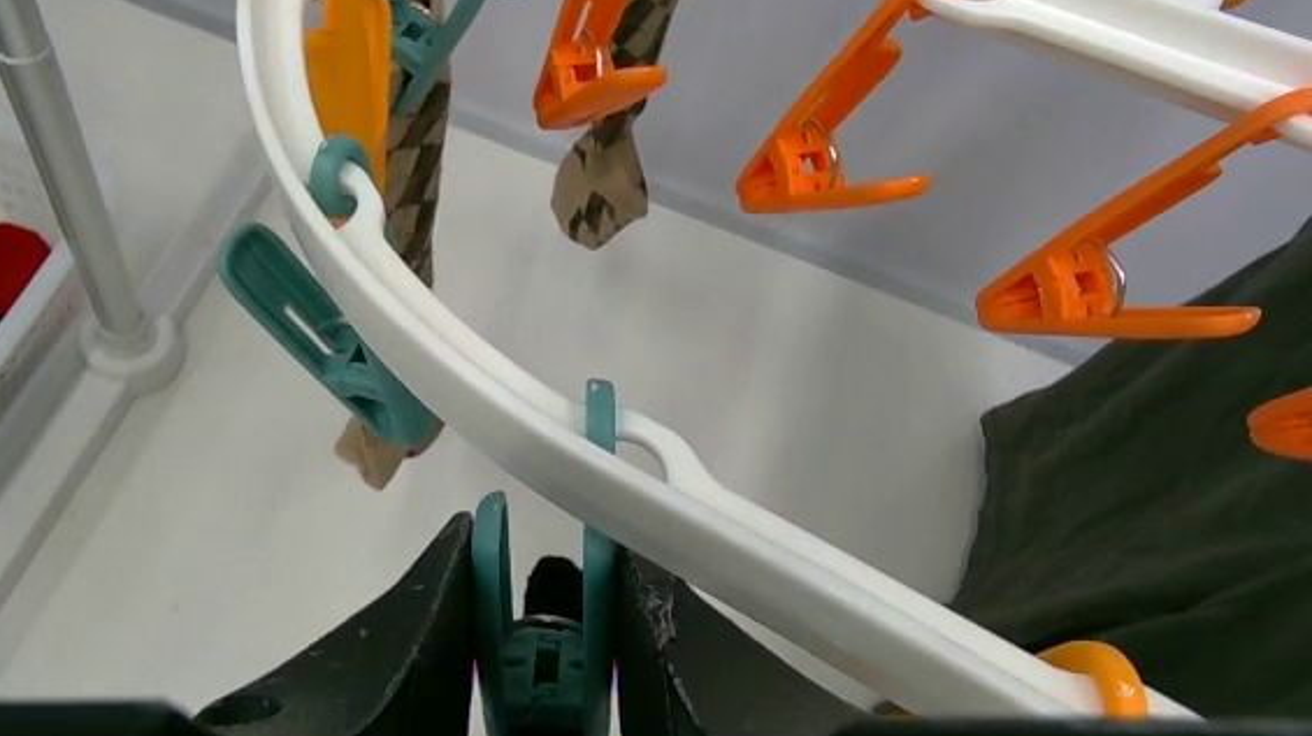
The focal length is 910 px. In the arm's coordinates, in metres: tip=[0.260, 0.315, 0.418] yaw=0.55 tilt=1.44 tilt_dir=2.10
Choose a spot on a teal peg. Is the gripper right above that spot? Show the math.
Teal peg: pixel (544, 660)
Where the gripper would land: (545, 530)
Offset right in the image ≈ -0.002 m
Offset up in the image ≈ -0.025 m
Image right, in the arm's axes = (cos(yaw), sin(yaw)) = (cos(0.55), sin(0.55)) = (0.853, 0.523)
Image up, in the arm's axes = (-sin(yaw), cos(yaw)) = (-0.523, 0.853)
Move = offset right × image right + offset up × image up = -0.002 × (0.853, 0.523) + (-0.025) × (-0.523, 0.853) = (0.011, -0.022) m
Goal = tip + move = (0.260, 0.315) + (0.011, -0.022) = (0.271, 0.293) m
Length of the move = √(0.011² + (-0.022)²) = 0.025 m
Lined up (within 0.02 m)? 0.025 ≥ 0.02, so no
